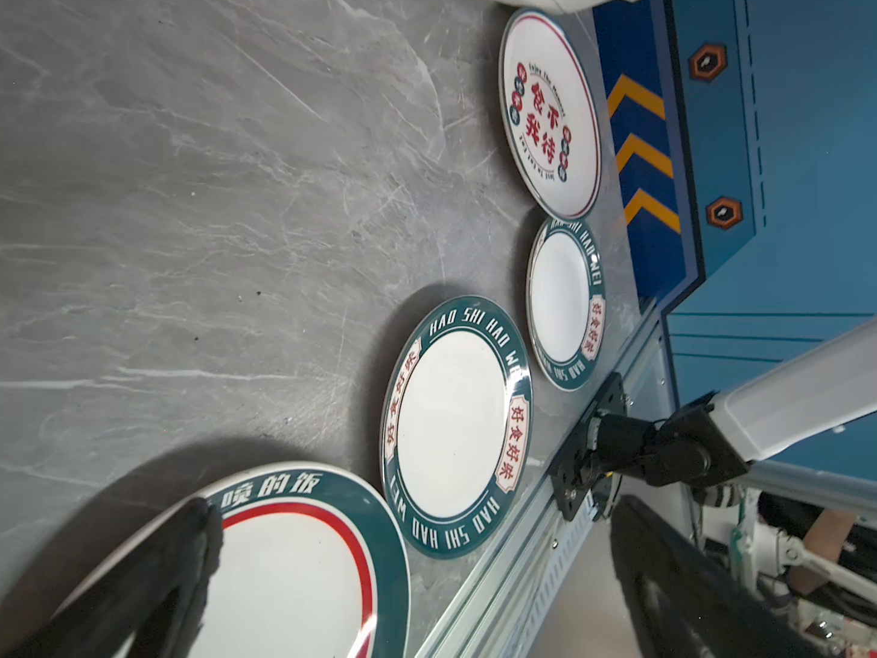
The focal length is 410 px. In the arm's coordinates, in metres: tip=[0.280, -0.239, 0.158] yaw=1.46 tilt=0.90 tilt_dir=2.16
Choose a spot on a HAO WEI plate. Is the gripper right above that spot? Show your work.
HAO WEI plate: at (567, 284)
Spot straight below the gripper: (203, 417)
Offset right in the image ≈ 0.377 m
Offset up in the image ≈ 0.077 m
Image right, in the arm's axes = (cos(yaw), sin(yaw)) = (cos(1.46), sin(1.46)) = (0.111, 0.994)
Image up, in the arm's axes = (-sin(yaw), cos(yaw)) = (-0.994, 0.111)
Move = offset right × image right + offset up × image up = 0.377 × (0.111, 0.994) + 0.077 × (-0.994, 0.111) = (-0.035, 0.383) m
New position = tip + move = (0.280, -0.239) + (-0.035, 0.383) = (0.245, 0.144) m
Distance to move = √((-0.035)² + 0.383²) = 0.385 m
Lined up (within 0.02 m)? 0.385 ≥ 0.02, so no
